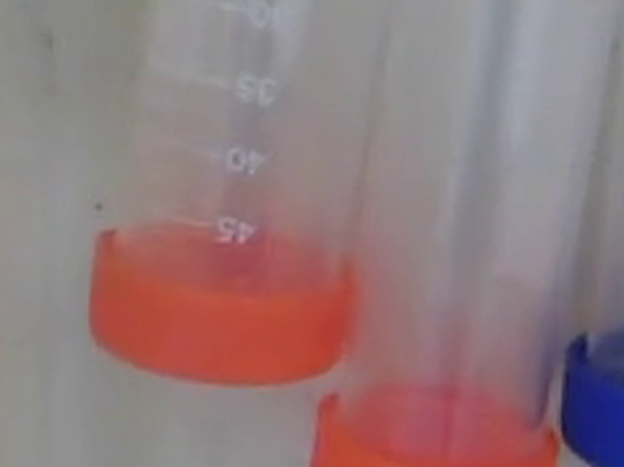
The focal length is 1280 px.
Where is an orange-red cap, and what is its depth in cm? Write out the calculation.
Position in the image: (189, 306)
Edge pixels: (93, 290), (347, 324)
Apparent span = √((347 − 93)² + (324 − 290)²) = 256 px
True span ≈ 3.2 cm
Distance from the camera = focal length × true span ÷ apparent span = 1280 × 3.2 ÷ 256 = 16.0 cm
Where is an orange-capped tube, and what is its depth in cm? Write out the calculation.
Position in the image: (434, 444)
Edge pixels: (380, 116), (591, 152)
Apparent span = √((591 − 380)² + (152 − 116)²) = 214 px
True span ≈ 3.1 cm
Distance from the camera = focal length × true span ÷ apparent span = 1280 × 3.1 ÷ 214 = 18.5 cm
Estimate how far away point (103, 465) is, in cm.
19.9
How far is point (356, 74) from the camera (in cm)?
18.1
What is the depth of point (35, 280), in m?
0.189
